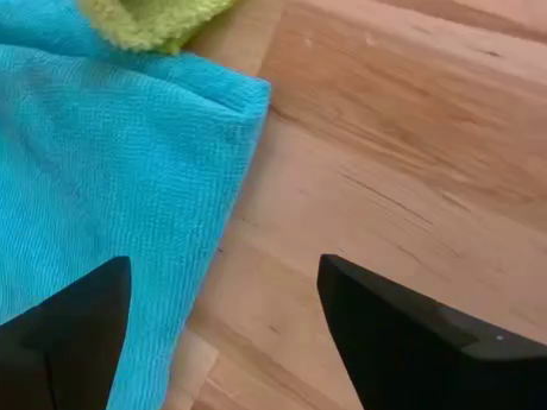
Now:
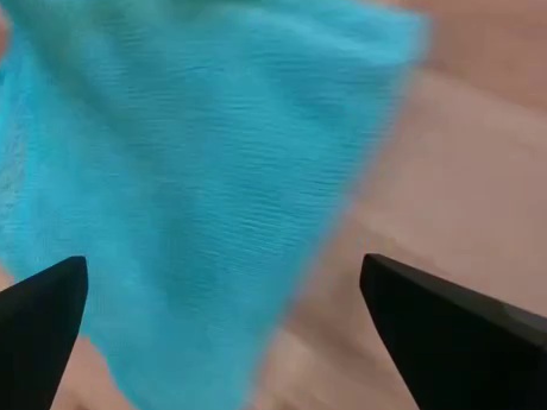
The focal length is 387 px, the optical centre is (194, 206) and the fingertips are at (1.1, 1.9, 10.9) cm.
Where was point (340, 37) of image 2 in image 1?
[209, 98]
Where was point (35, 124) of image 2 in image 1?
out of view
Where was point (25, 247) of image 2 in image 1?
out of view
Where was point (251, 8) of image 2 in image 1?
[147, 72]
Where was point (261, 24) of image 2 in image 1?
[151, 87]
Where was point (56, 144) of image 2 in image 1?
out of view
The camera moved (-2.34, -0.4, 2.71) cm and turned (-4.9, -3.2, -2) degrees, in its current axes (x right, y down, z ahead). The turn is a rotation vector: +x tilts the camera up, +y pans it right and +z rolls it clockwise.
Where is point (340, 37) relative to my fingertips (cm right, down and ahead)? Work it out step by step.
Match in image 1: (209, 98)
Lens distortion: small
Corrected for the turn = (209, 98) rotated by (4.9, 3.2, 2) degrees = (236, 62)
Disparity in x = 236 − 340 = -104 px
Pixels from centre = 236 − 194 = 42 px
Depth = (focal length × move right − pixels from centre × move ahead) / disparity = (387 × (-2.34) − 42 × 2.71) / (-104) = (-905.58 − 113.82) / (-104) = -1019.4 / (-104) = 9.8 cm
Right of the camera = (x − centre x) × depth / focal length = (340 − 194) × 9.8 / 387 = 3.7 cm
Down from the camera = (y − centre y) × depth / focal length = (37 − 206) × 9.8 / 387 = -4.3 cm
From the fingertips = (right, down, depth) − fingertips = (3.7, -4.3, 9.8) − (1.1, 1.9, 10.9) = (2.6, -6.2, -1.1) cm
Would the fingertips close on that exact spot? no
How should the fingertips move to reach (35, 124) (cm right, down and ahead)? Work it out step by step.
Match in image 1: out of view, so can't triangulate
Depth ≈ 17.1 cm
Right of the camera = (x − centre x) × depth / focal length = (35 − 194) × 17.1 / 387 = -7.0 cm
Down from the camera = (y − centre y) × depth / focal length = (124 − 206) × 17.1 / 387 = -3.6 cm
From the fingertips = (right, down, depth) − fingertips = (-7.0, -3.6, 17.1) − (1.1, 1.9, 10.9) = (-8.1, -5.5, 6.2) cm
Would the fingertips close on that exact spot? no
